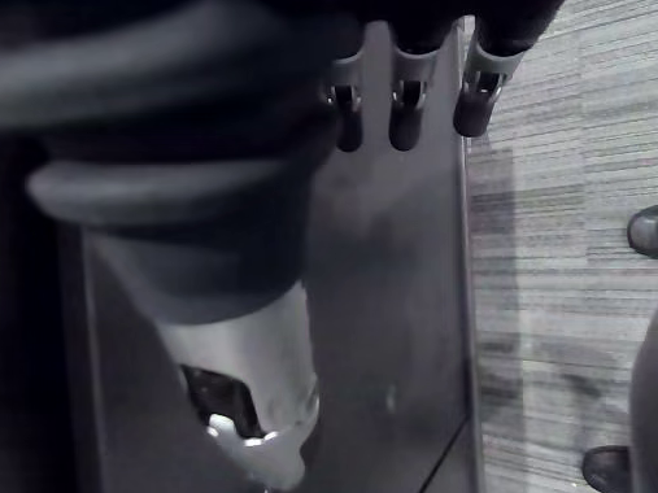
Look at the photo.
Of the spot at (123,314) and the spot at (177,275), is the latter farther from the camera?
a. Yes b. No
b
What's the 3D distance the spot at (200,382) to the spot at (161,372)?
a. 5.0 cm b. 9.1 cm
a
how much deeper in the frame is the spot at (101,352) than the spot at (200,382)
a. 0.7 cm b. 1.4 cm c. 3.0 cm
c
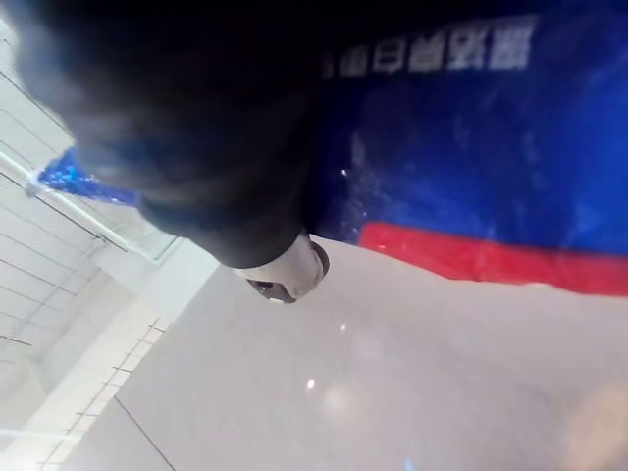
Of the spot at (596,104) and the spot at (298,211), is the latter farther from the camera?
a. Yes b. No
a
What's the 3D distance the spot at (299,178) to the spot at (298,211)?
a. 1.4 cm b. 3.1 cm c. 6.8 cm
a
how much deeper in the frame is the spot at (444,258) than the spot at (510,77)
2.6 cm
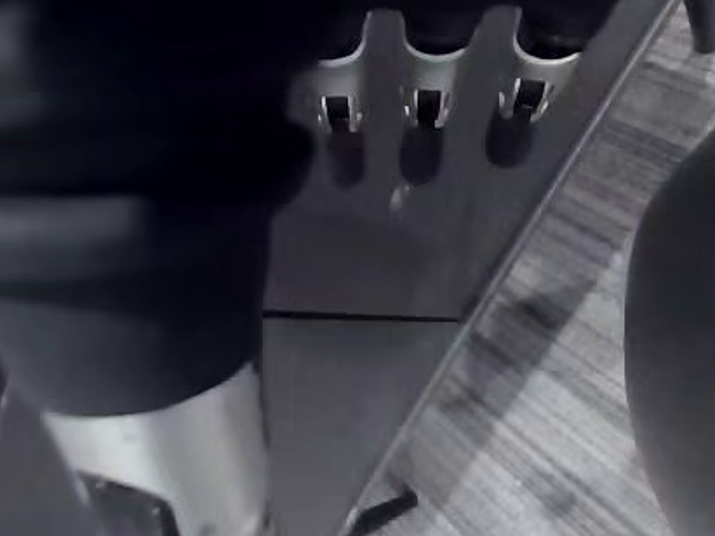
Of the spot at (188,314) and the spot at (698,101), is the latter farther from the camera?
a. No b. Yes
b
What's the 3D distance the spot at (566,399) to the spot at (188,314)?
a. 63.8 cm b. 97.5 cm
a
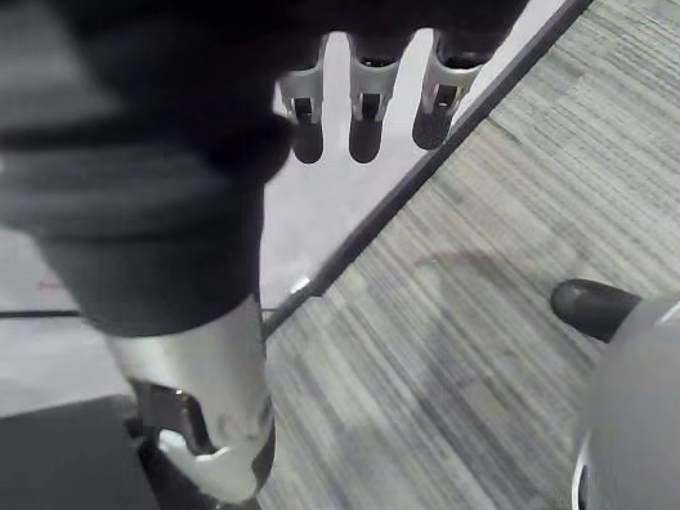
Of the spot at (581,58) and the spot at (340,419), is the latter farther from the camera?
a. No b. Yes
b
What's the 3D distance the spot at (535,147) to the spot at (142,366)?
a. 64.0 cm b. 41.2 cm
a
